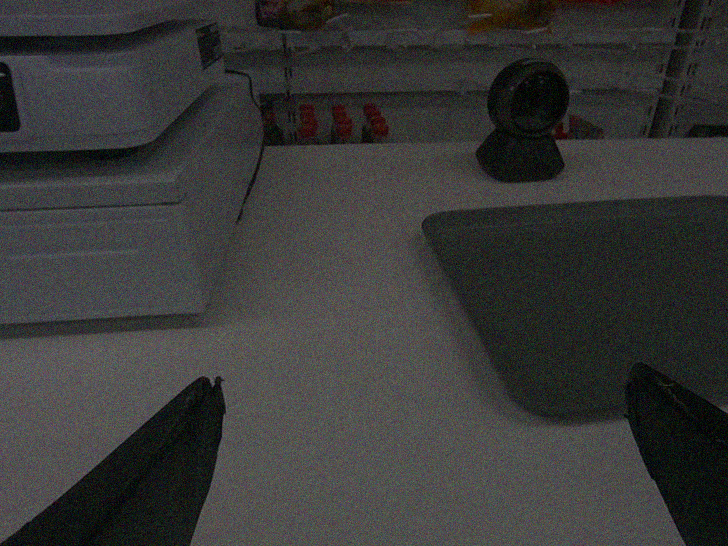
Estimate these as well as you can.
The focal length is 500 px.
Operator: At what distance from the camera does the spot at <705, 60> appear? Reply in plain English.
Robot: It's about 121.0 cm away.
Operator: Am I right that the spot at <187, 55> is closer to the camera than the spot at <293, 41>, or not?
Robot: Yes
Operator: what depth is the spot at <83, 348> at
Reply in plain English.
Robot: It's roughly 34.6 cm from the lens.
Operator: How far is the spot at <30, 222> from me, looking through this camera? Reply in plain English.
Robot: 31.0 cm, roughly.
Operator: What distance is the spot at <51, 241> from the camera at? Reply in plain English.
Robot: About 31.7 cm.
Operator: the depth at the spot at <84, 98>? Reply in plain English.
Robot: Estimated at 28.8 cm.
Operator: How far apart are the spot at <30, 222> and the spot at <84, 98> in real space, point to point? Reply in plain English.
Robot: It's about 8.6 cm.
